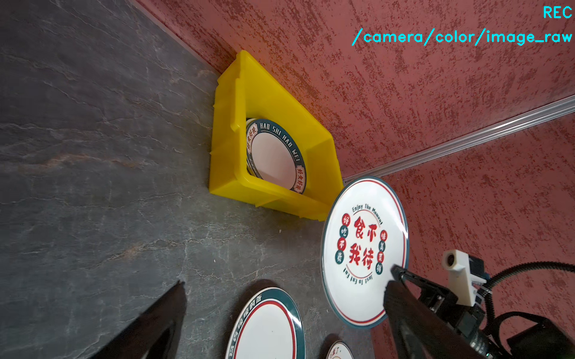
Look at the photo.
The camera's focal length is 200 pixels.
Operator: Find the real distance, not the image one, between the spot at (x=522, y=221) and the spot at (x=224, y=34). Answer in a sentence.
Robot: I get 90.8 cm.
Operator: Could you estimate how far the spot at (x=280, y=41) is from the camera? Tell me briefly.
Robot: Approximately 41.2 cm.
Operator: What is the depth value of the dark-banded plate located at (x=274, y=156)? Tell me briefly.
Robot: About 45.1 cm.
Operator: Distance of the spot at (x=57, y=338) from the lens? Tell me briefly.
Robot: Around 17.3 cm.
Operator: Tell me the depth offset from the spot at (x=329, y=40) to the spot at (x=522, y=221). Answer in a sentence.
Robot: My estimate is 16.8 cm.
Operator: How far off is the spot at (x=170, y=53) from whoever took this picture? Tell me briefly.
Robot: 35.6 cm or so.
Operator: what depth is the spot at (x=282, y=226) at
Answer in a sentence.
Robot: That's 45.9 cm.
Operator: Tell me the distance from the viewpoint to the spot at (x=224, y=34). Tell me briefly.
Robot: Looks like 40.0 cm.
